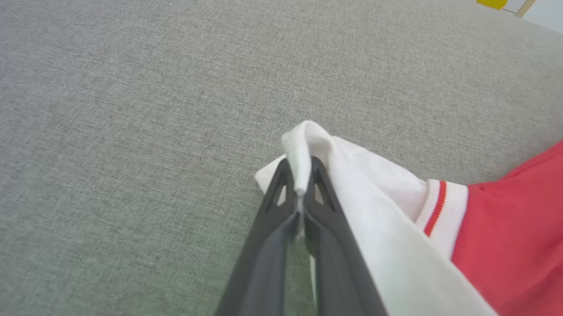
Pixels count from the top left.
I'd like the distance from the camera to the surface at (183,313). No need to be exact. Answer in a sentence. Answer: Seen from the camera, the surface at (183,313) lies at a depth of 4 in.
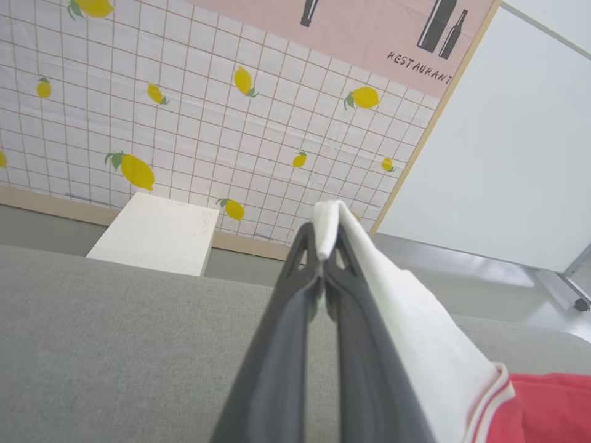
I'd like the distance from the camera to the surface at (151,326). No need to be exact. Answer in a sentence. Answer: Seen from the camera, the surface at (151,326) lies at a depth of 12 in.
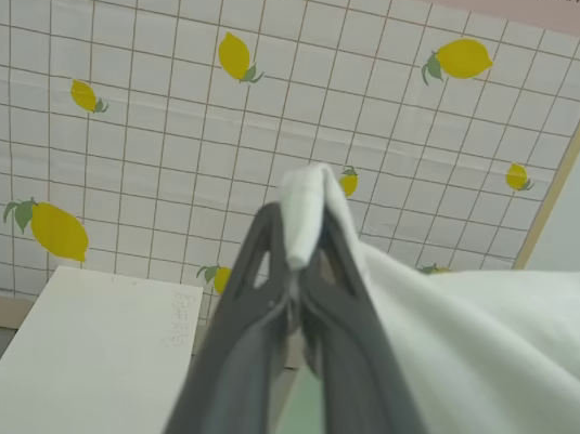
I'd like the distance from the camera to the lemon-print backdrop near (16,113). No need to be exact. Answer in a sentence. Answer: Seen from the camera, the lemon-print backdrop near (16,113) lies at a depth of 26 in.
